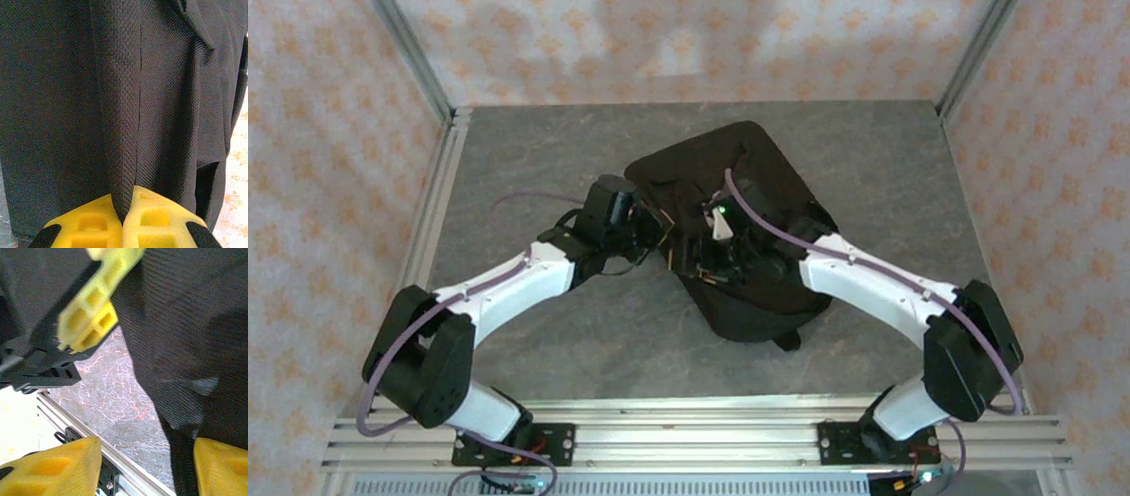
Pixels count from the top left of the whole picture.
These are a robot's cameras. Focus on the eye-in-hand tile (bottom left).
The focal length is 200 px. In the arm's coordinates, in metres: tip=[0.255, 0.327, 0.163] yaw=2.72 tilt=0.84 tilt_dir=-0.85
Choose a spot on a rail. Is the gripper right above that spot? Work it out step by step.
Rail: pixel (109, 452)
Going straight down, the gripper lands at: (165, 437)
Error right in the picture ≈ -0.247 m
Error up in the picture ≈ -0.165 m
Picture right, in the arm's axes = (cos(yaw), sin(yaw)) = (cos(2.72), sin(2.72)) = (-0.912, 0.409)
Picture up, in the arm's axes = (-sin(yaw), cos(yaw)) = (-0.409, -0.912)
Move = error right * picture right + error up * picture up = -0.247 * (-0.912, 0.409) + (-0.165) * (-0.409, -0.912) = (0.293, 0.049) m
Goal = tip + move = (0.255, 0.327) + (0.293, 0.049) = (0.548, 0.376) m
Distance to move = sqrt(0.293^2 + 0.049^2) = 0.297 m
Lined up (within 0.02 m)? 0.297 >= 0.02, so no
